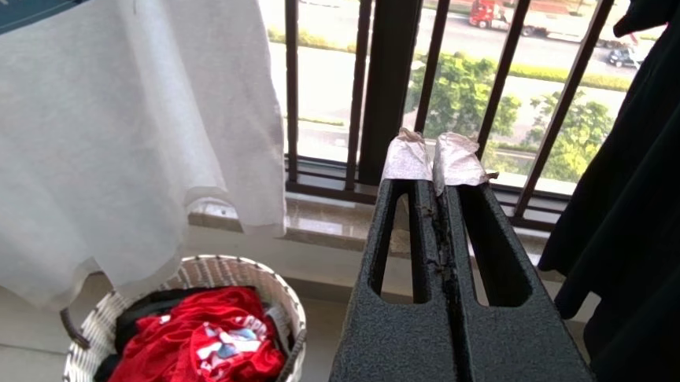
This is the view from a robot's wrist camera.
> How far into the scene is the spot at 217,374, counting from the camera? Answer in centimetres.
82.8 cm
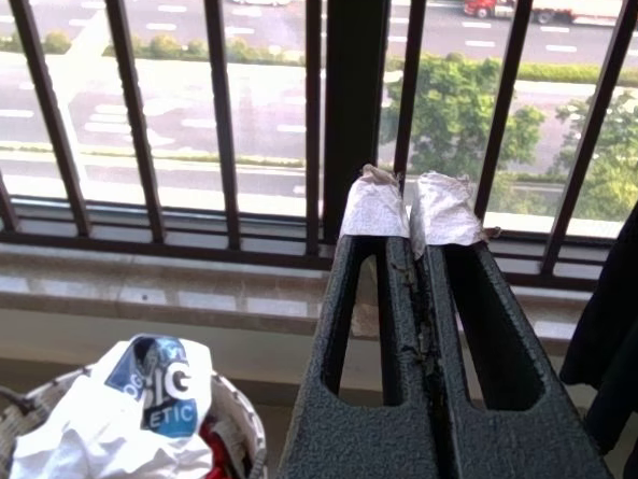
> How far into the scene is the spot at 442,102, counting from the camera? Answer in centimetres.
94.8 cm
